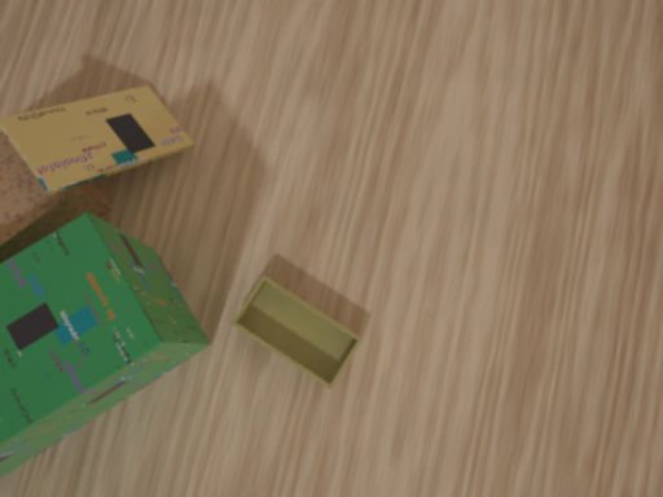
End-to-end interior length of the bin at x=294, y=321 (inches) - 3 in
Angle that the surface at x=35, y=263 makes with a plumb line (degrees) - 90°
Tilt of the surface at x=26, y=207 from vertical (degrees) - 90°
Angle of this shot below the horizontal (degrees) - 80°
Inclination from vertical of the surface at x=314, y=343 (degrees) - 90°
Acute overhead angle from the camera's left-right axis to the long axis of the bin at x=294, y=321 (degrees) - 33°
